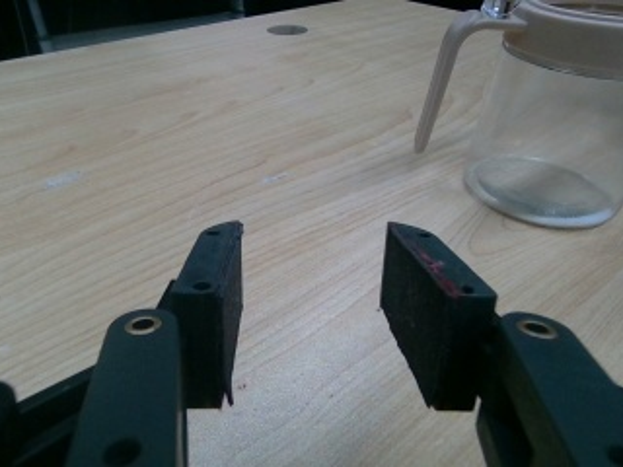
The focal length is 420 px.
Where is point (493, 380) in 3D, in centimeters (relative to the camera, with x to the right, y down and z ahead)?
(2.9, 2.4, 7.2)

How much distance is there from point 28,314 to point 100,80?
0.278m

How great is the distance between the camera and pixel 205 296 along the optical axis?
72 mm

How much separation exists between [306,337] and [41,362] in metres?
0.099

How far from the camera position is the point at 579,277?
197mm

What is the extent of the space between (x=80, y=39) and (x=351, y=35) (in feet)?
4.427

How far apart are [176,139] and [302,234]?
13.3cm

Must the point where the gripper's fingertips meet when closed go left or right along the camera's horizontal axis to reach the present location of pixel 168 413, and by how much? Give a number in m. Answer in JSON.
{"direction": "left", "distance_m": 0.016}

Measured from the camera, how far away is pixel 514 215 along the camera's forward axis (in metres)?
0.226

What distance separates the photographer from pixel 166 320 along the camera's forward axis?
68 mm

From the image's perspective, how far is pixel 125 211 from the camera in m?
0.219

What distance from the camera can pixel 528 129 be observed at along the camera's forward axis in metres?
0.205

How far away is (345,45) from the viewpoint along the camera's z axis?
46.3cm

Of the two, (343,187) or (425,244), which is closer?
(425,244)

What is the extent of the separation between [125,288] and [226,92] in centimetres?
22.6

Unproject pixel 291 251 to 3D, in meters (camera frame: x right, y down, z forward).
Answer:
(-0.010, 0.009, 0.200)

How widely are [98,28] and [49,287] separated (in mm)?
1635

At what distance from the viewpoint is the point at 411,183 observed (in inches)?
9.93

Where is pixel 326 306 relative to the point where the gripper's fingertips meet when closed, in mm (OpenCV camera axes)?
(7, 23, 62)

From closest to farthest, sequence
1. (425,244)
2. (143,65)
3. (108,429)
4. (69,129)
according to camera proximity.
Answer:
1. (108,429)
2. (425,244)
3. (69,129)
4. (143,65)

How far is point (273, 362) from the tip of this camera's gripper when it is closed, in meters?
0.058

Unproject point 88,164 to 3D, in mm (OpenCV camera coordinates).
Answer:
(-141, -44, 255)

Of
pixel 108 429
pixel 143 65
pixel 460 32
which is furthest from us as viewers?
pixel 143 65

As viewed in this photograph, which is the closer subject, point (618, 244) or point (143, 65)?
point (618, 244)

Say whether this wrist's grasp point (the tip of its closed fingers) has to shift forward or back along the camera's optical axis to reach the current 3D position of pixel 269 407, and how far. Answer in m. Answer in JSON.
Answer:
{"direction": "forward", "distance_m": 0.026}

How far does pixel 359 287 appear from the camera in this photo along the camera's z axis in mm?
186

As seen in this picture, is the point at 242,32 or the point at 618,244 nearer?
the point at 618,244
